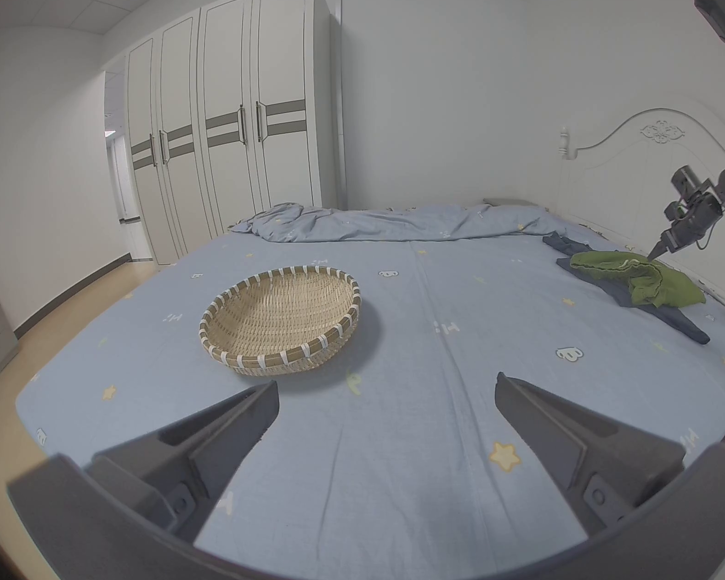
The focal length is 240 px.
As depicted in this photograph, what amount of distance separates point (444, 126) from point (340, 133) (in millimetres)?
799

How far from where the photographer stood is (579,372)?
27.7 cm

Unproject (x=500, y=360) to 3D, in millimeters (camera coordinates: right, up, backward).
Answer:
(215, -116, -336)

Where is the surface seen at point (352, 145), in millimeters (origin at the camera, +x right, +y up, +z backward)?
(-97, 1091, -1624)

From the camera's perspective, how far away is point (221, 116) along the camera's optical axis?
1120 mm

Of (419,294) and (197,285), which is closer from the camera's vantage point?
(419,294)

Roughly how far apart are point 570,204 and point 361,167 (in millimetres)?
1500

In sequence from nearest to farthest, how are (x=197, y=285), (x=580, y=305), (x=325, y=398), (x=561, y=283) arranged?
1. (x=325, y=398)
2. (x=580, y=305)
3. (x=561, y=283)
4. (x=197, y=285)

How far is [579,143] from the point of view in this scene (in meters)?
0.87

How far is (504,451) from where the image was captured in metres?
0.22

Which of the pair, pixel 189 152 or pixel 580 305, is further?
pixel 189 152

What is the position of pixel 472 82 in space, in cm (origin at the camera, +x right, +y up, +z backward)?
(80.4, 155.8, -128.0)

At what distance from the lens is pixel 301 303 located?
0.51 metres

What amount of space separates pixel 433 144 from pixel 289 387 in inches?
73.59

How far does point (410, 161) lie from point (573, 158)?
1.15 m

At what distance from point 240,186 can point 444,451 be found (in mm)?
1628

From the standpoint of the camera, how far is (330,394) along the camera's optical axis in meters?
0.32

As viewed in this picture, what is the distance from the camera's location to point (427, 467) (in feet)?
0.72

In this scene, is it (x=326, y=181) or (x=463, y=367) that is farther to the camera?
(x=326, y=181)

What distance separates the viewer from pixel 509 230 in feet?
2.85

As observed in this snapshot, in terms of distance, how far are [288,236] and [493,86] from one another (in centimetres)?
188.8

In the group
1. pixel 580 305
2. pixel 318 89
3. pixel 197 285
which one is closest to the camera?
pixel 580 305

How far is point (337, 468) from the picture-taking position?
0.23m
